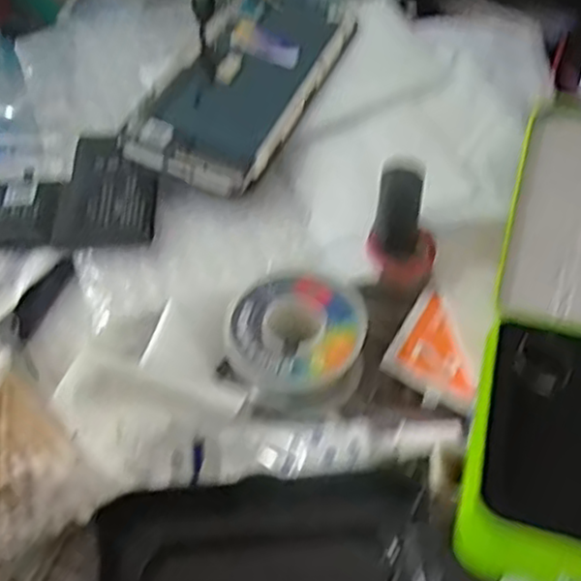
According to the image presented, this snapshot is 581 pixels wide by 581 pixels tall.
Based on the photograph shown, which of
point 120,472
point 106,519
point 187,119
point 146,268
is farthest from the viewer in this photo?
point 187,119

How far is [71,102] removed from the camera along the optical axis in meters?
0.354

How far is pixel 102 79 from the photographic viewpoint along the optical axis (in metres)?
0.351

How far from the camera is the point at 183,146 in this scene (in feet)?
1.061

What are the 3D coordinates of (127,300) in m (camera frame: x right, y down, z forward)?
(-0.066, 0.004, 0.296)

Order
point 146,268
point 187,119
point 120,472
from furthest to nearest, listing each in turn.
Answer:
1. point 187,119
2. point 146,268
3. point 120,472

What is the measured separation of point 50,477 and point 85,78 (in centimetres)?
19.5

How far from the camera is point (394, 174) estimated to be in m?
0.282

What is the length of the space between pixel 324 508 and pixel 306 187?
0.138 meters

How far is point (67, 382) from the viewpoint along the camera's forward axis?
27.6cm

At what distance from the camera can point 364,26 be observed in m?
0.382

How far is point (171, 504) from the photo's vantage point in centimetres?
25.2

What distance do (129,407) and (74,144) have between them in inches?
5.13

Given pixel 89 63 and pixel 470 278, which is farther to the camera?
pixel 89 63

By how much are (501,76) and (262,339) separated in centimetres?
19.2

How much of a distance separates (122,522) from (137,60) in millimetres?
220

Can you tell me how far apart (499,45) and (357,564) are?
0.268 meters

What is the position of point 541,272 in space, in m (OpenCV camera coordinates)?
(0.104, -0.008, 0.305)

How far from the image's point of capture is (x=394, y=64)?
0.368 metres

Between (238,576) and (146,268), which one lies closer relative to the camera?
(238,576)

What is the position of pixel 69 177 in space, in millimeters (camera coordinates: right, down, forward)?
(-98, -50, 325)

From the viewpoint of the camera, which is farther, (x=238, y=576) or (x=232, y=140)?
(x=232, y=140)

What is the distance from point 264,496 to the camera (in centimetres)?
26.1
